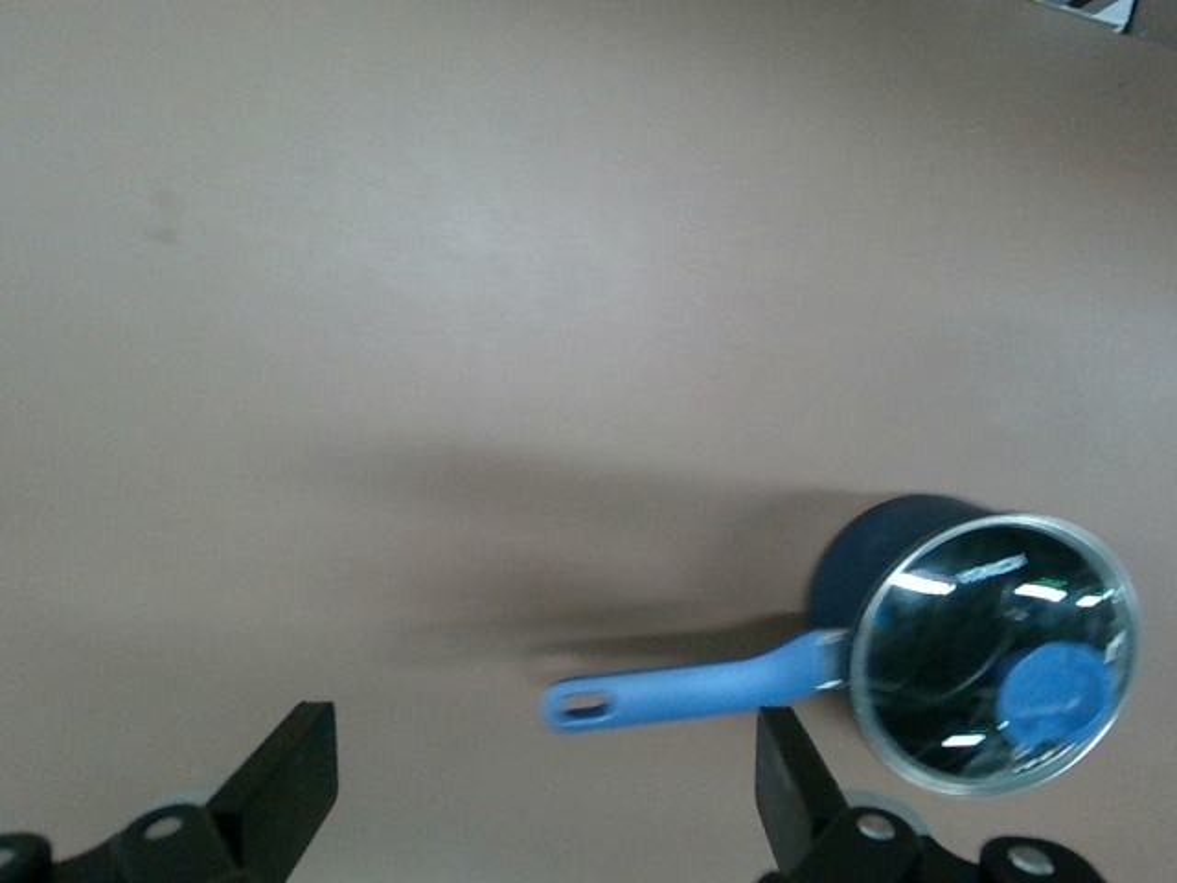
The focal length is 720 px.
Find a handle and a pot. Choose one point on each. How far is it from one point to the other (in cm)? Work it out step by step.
Handle: pixel (692, 688), depth: about 37.7 cm
Pot: pixel (867, 561), depth: about 43.5 cm
Gap across the image: about 12.9 cm
Depth gap = 43.5 - 37.7 = 5.8 cm
Total distance = sqrt(gap across the image^2 + depth gap^2) = sqrt(12.9^2 + 5.8^2) = 14.1 cm
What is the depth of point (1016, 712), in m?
0.372
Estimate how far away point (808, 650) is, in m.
0.397
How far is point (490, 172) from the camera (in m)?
0.423
